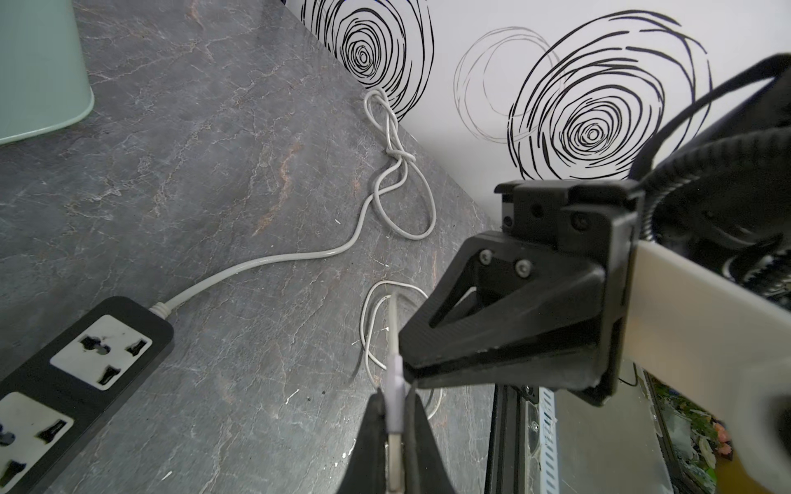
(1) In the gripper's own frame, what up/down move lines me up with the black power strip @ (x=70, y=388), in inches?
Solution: 2.1 inches down
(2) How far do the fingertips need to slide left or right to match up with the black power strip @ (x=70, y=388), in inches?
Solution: 7.4 inches left
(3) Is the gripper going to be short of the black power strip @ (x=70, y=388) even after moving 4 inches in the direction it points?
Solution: no
